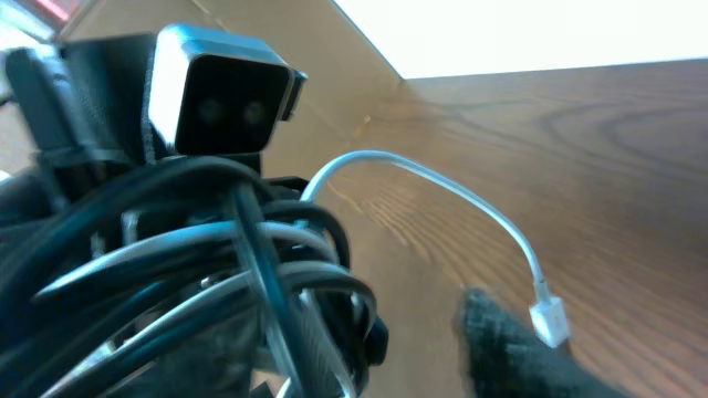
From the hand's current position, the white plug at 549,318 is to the right.
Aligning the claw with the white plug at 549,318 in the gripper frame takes 17.9 cm to the right and 16.3 cm down.
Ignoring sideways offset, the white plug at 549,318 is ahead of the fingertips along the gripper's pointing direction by 17.8 cm.
